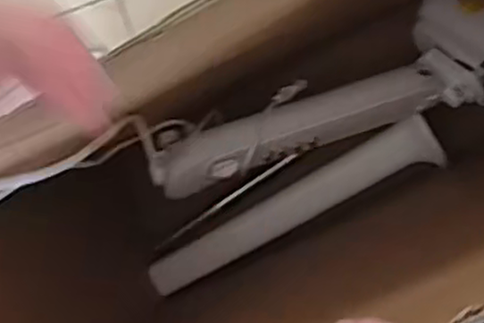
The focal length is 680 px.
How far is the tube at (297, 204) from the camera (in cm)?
86.5
